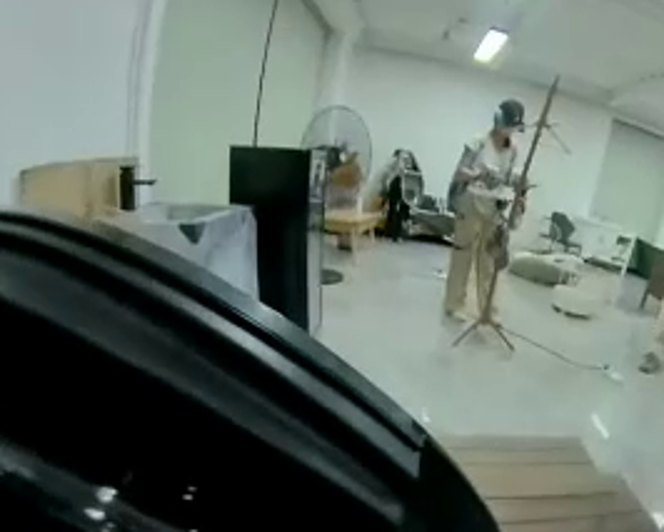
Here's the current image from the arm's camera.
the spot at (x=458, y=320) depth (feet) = 8.9
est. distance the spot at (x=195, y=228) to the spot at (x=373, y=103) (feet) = 15.7
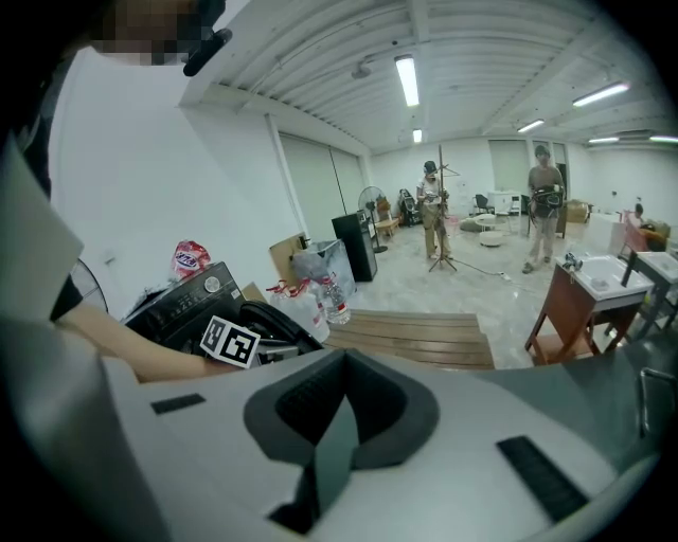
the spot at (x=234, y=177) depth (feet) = 4.2
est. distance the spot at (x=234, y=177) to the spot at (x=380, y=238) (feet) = 13.3
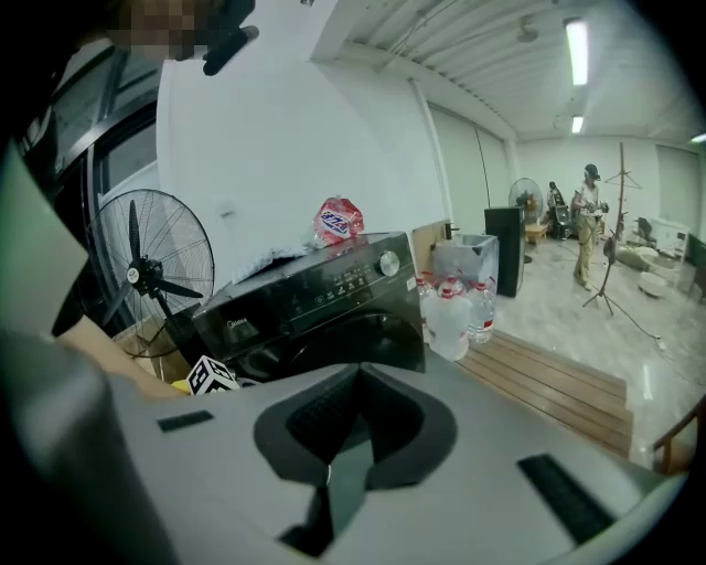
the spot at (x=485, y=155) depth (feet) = 7.6
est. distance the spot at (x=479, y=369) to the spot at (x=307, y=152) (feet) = 6.0
